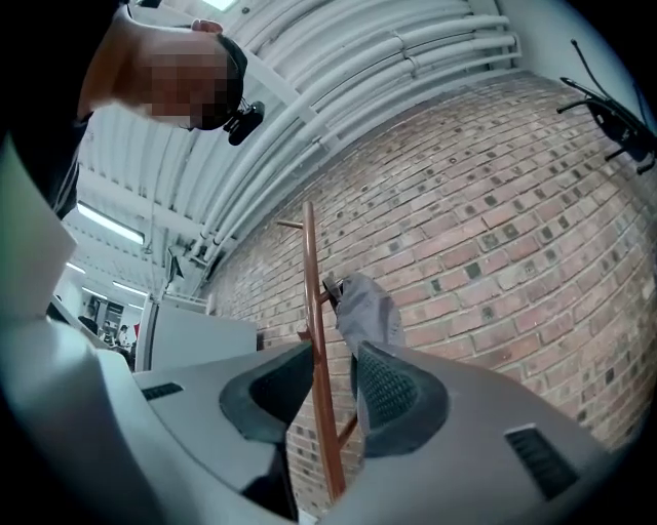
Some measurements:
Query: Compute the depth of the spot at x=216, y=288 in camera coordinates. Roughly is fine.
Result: It's 182 cm away.
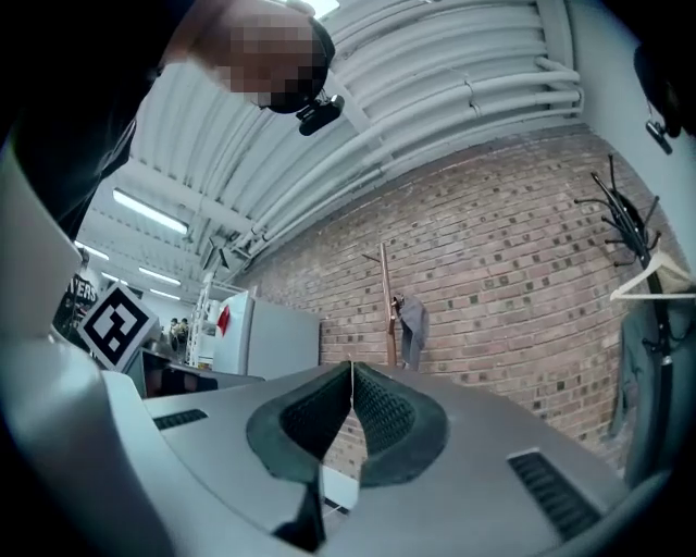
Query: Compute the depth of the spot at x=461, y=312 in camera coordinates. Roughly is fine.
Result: It's 68 cm away.
